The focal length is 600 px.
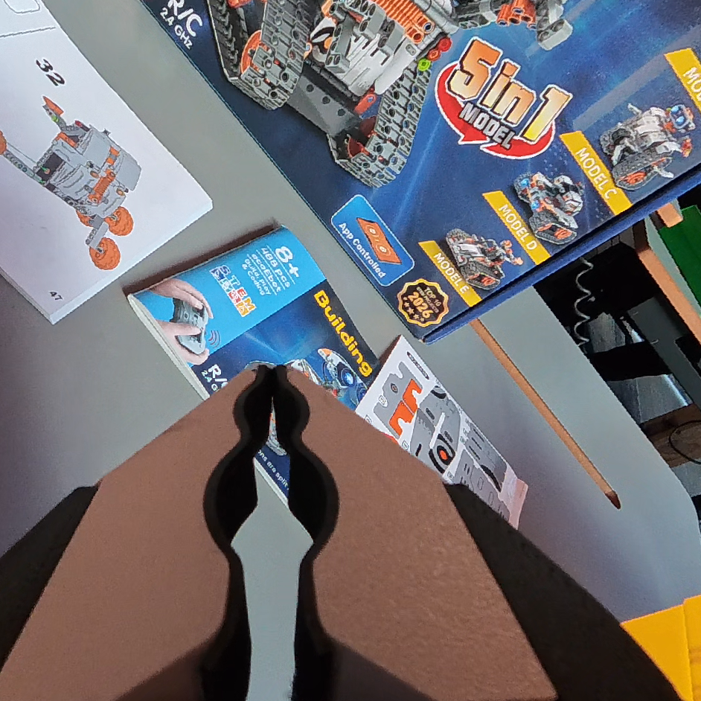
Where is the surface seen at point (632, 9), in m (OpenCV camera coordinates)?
(0.112, -0.137, 0.285)

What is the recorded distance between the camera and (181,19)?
342 mm

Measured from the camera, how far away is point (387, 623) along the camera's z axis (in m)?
0.071

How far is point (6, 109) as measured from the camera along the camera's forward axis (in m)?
0.230

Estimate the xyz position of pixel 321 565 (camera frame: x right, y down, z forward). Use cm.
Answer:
(-0.5, 3.0, 7.8)

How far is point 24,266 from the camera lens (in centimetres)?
20.1

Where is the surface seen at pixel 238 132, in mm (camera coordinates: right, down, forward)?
(-68, -121, 356)

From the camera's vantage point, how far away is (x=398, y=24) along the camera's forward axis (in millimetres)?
312

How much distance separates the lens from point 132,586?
0.237 ft

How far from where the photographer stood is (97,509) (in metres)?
0.085

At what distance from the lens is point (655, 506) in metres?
0.576

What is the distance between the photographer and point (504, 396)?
0.448 meters

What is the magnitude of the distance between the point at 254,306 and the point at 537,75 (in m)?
0.166
